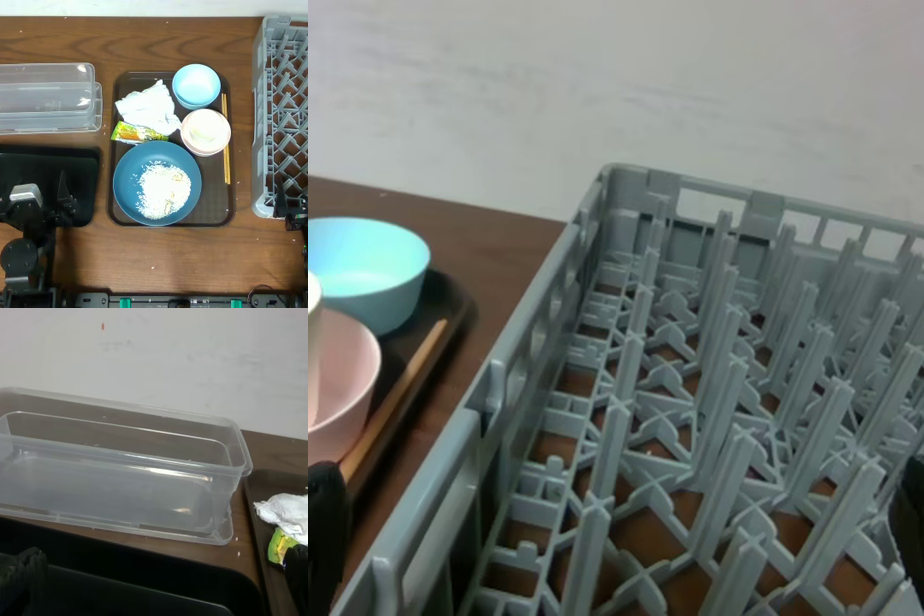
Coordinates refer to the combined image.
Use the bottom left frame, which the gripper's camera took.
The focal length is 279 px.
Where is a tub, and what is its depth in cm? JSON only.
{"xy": [94, 466], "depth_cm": 28.8}
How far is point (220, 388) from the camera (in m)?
0.573
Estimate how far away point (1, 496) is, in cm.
33.3
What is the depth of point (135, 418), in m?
0.388
